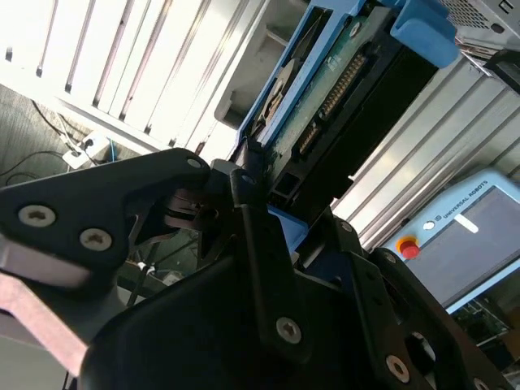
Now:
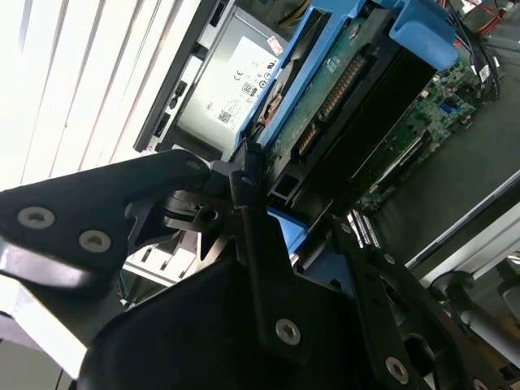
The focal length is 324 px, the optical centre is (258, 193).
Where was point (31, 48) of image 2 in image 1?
out of view
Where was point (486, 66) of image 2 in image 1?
out of view
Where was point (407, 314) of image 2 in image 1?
on the gripper
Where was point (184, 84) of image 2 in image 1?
out of view
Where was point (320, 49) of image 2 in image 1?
moved
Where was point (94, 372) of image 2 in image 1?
on the gripper
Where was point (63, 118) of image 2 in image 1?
out of view
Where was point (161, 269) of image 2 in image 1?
hidden
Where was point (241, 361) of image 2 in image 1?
on the gripper
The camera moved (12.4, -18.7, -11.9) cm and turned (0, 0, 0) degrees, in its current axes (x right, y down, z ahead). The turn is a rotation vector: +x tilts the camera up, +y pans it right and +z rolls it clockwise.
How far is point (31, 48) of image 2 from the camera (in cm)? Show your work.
Match in image 1: out of view, so can't triangulate
Estimated depth ≈ 42.5 cm
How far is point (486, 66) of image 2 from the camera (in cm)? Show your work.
Match in image 1: out of view, so can't triangulate
Estimated depth ≈ 34.3 cm
